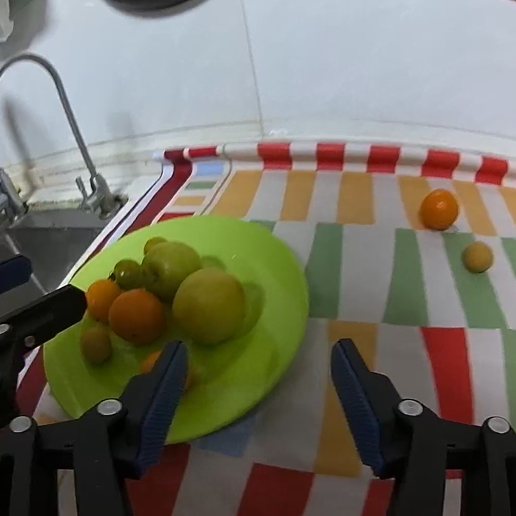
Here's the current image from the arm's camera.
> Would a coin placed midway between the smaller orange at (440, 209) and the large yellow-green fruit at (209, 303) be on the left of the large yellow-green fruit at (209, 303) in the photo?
No
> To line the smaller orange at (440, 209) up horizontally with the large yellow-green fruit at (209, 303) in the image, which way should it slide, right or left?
Left
